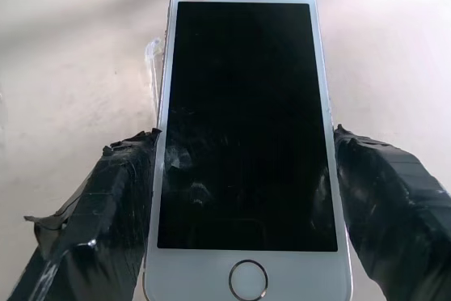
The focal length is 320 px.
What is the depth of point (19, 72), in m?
0.170
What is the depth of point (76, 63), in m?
0.175
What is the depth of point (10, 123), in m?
0.157
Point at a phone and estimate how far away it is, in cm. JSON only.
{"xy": [248, 235], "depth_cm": 8.6}
